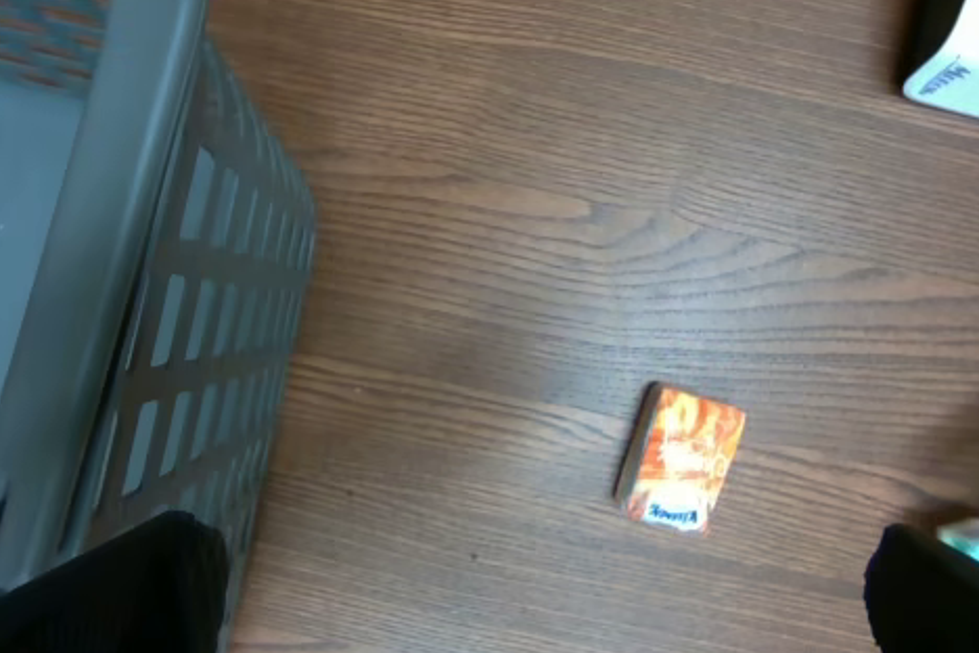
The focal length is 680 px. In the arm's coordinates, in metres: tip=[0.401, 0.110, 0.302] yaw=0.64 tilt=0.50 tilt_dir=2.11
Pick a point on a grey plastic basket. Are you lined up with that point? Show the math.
Grey plastic basket: pixel (90, 199)
Spot straight below the gripper: (505, 393)
Error right in the picture ≈ -0.075 m
Error up in the picture ≈ 0.053 m
Picture right, in the arm's axes = (cos(yaw), sin(yaw)) = (cos(0.64), sin(0.64)) = (0.802, 0.597)
Picture up, in the arm's axes = (-sin(yaw), cos(yaw)) = (-0.597, 0.802)
Move = error right * picture right + error up * picture up = -0.075 * (0.802, 0.597) + 0.053 * (-0.597, 0.802) = (-0.092, -0.002) m
New position = tip + move = (0.401, 0.110) + (-0.092, -0.002) = (0.309, 0.108) m
Length of the move = sqrt((-0.092)^2 + (-0.002)^2) = 0.092 m
Lined up (within 0.02 m)? 0.092 >= 0.02, so no
